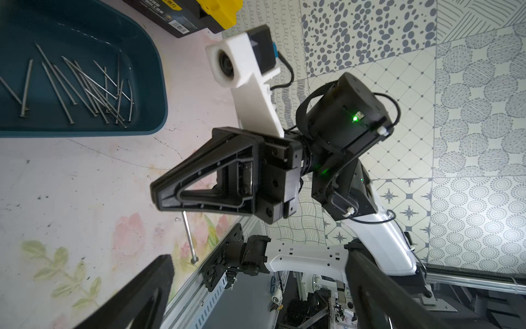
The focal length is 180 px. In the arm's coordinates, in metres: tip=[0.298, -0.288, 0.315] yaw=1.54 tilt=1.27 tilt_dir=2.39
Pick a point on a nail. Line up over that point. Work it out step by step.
Nail: pixel (55, 66)
Where the gripper would land: (25, 245)
Gap right in the picture ≈ -0.035 m, after correcting for the viewing angle (in raw pixels, the point is right of the landing spot)
Gap up in the picture ≈ 0.205 m
Picture right, in the arm's axes = (cos(yaw), sin(yaw)) = (cos(1.54), sin(1.54)) = (0.031, 1.000)
Picture up, in the arm's axes = (-sin(yaw), cos(yaw)) = (-1.000, 0.031)
Move = gap right * picture right + gap up * picture up = -0.035 * (0.031, 1.000) + 0.205 * (-1.000, 0.031) = (-0.206, -0.029) m
New position = tip + move = (0.298, -0.288) + (-0.206, -0.029) = (0.092, -0.317) m
Length of the move = sqrt((-0.206)^2 + (-0.029)^2) = 0.208 m
Lined up to begin with (within 0.02 m)? 0.208 >= 0.02, so no
